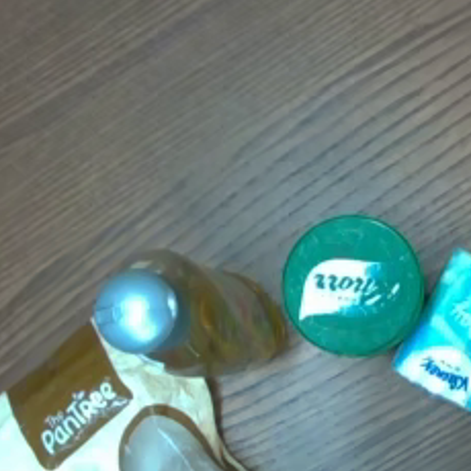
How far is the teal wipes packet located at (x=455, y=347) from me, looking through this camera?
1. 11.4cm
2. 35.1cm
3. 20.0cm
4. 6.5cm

2. 35.1cm

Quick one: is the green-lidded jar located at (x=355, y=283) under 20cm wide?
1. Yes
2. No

1. Yes

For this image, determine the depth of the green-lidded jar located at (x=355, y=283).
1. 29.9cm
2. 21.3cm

1. 29.9cm

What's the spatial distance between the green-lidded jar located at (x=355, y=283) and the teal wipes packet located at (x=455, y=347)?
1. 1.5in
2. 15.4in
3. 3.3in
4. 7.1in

3. 3.3in

